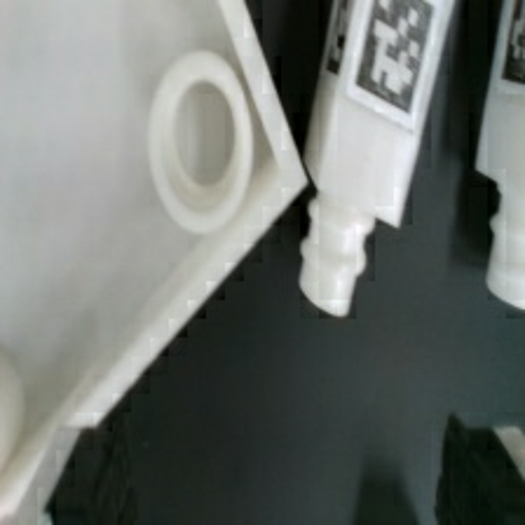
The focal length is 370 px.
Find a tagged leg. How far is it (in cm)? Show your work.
Position in the image: (369, 141)
Endpoints: (307, 136), (414, 162)
Size in the image = √((414 − 307)² + (162 − 136)²) = 110 px
Real size ≈ 3.6 cm
Depth = focal length × real size ÷ size in the image = 370 × 3.6 ÷ 110 = 12.1 cm
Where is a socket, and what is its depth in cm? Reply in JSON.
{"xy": [200, 141], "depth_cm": 14.4}
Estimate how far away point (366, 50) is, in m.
0.114
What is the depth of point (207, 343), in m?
0.162
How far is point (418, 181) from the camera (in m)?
0.156
